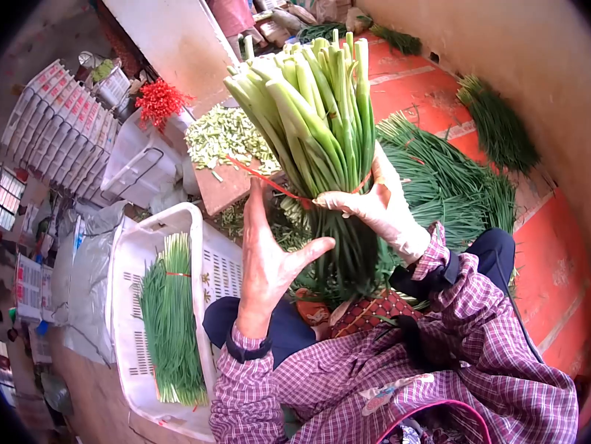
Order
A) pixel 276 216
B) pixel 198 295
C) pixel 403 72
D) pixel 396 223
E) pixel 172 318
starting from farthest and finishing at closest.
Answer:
pixel 403 72, pixel 276 216, pixel 172 318, pixel 198 295, pixel 396 223

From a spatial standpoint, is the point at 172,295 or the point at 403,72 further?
the point at 403,72

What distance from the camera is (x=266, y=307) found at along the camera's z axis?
0.789 feet

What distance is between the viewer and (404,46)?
1.13 meters

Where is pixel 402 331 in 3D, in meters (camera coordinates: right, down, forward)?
(0.221, 0.228, 0.391)

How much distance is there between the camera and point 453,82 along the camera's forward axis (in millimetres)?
961

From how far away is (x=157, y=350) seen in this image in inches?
23.27

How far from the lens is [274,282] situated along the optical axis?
243 millimetres

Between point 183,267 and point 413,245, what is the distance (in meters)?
0.70

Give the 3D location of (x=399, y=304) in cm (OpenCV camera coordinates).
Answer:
(25.9, 20.9, 50.0)

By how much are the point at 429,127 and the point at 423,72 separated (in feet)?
1.83

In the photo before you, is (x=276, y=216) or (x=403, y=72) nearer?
(x=276, y=216)

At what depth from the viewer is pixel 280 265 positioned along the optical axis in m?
0.25

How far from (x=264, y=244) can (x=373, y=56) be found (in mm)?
1673

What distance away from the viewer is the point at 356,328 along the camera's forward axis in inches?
18.91

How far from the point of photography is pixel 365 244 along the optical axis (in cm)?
31.8

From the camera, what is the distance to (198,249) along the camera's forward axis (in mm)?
551

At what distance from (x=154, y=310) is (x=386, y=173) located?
33.63 inches

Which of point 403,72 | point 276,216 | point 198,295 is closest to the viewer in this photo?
point 198,295

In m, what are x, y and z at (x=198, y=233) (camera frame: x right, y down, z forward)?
(-0.258, 0.030, 0.563)

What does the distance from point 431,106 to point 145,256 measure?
1545 millimetres

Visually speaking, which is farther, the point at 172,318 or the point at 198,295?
the point at 172,318

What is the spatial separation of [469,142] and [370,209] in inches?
40.38
